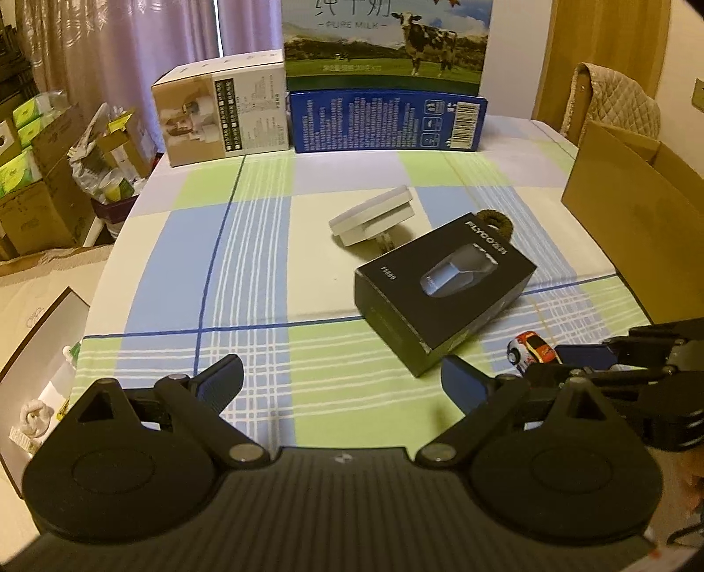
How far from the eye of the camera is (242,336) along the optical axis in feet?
0.794

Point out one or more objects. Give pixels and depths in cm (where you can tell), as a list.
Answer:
- milk carton box (387, 79): 37.1 cm
- toy car (530, 352): 20.9 cm
- beige box (222, 115): 38.0 cm
- open box (35, 365)
- shaver box (445, 288): 21.6 cm
- adapter (374, 218): 25.9 cm

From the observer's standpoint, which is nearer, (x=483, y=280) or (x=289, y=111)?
(x=483, y=280)

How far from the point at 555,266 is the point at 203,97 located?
1.529ft

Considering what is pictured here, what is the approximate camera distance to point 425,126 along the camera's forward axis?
1.382 feet

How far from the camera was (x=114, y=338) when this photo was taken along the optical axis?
0.764ft

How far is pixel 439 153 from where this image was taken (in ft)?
1.459

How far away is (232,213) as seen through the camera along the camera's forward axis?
34.3 cm

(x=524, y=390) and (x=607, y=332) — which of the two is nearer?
(x=524, y=390)

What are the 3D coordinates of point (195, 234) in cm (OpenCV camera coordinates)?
(-15.6, -4.7, 32.0)

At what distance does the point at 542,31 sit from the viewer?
1.551 ft

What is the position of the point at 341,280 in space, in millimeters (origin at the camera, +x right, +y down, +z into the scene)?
(-2, 1, 280)

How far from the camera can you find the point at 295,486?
51 mm

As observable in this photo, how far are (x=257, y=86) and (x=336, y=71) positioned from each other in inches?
4.05

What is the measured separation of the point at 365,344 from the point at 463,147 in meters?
0.364

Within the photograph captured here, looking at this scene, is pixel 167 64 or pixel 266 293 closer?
pixel 266 293

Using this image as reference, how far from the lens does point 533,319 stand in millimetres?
252

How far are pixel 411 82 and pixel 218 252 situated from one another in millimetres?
325
